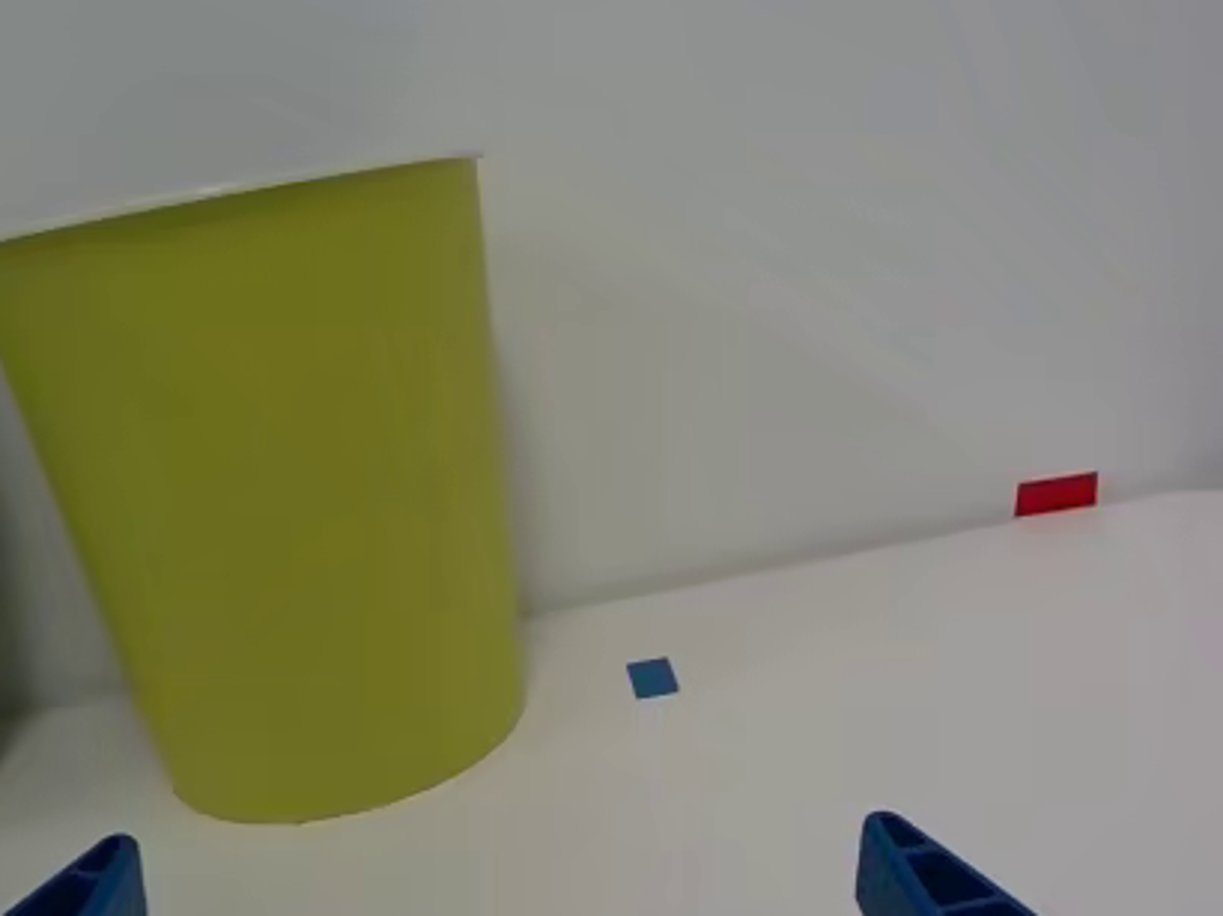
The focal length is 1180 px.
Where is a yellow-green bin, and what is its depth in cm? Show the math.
Pixel: (284, 472)
Edges: (216, 199), (321, 817)
Size in the image = sqrt((321 - 216)**2 + (817 - 199)**2) = 627 px
True size ~ 23.1 cm
Depth = focal length * true size / size in the image = 1180 * 23.1 / 627 = 43.5 cm
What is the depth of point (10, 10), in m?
0.513
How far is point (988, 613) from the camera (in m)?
0.524
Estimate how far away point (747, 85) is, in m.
0.551
